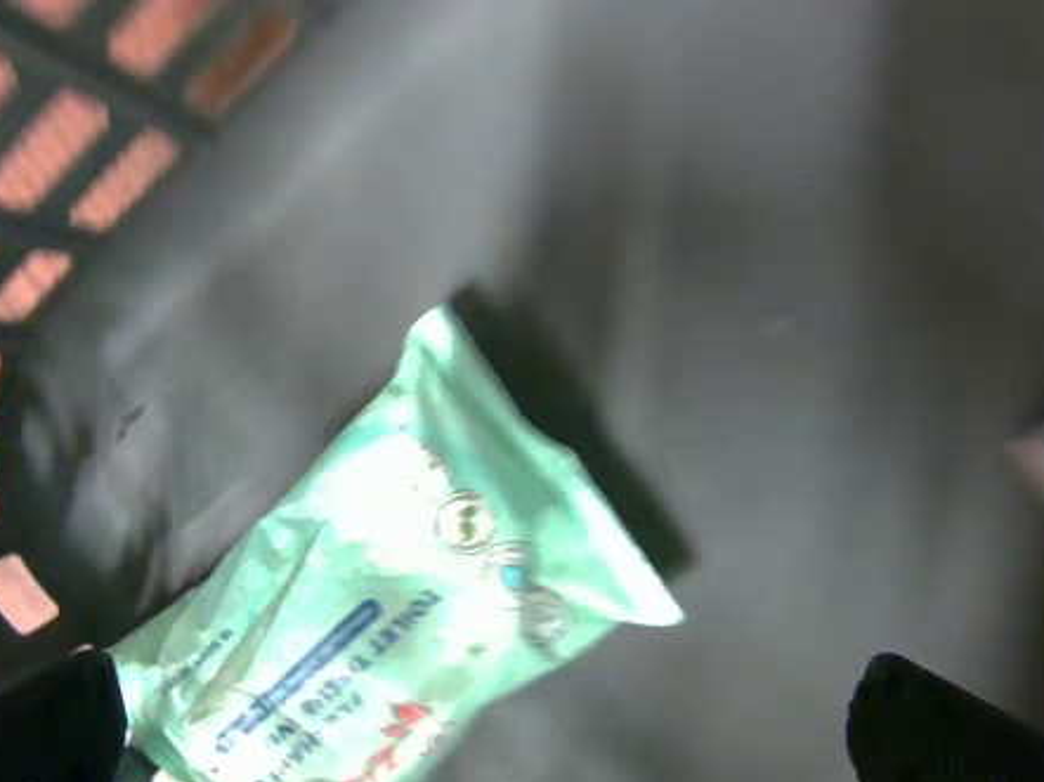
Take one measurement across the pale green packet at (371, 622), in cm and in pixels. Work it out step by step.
Physical size ≈ 11.6 cm
Endpoints: (187, 780), (570, 453)
Apparent size = sqrt((570 - 187)^2 + (780 - 453)^2) = 504 px
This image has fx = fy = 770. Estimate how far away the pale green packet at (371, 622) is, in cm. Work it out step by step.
Distance from the camera = focal length * physical size / apparent size = 770 * 11.6 / 504 = 17.7 cm
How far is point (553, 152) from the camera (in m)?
0.175
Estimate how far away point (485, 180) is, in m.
0.178
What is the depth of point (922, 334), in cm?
17.0
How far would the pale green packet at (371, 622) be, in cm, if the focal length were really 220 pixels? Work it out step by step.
Distance from the camera = focal length * physical size / apparent size = 220 * 11.6 / 504 = 5.1 cm
